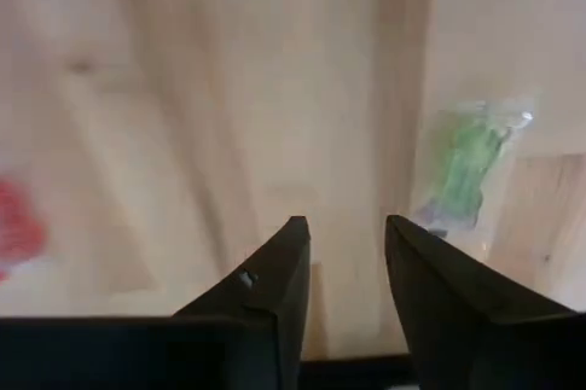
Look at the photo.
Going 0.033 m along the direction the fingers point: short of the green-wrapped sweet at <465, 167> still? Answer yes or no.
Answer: yes
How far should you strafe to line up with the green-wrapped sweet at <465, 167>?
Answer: 0.053 m to the right
